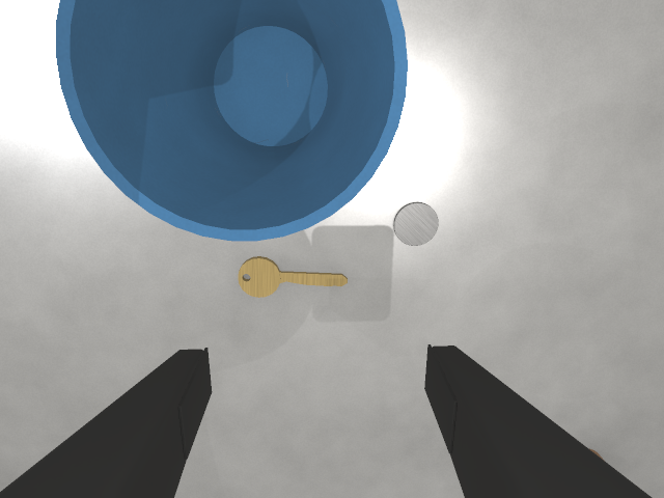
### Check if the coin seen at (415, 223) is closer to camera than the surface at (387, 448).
Yes

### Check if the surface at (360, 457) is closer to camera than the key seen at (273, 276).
No

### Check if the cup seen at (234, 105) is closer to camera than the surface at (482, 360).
Yes

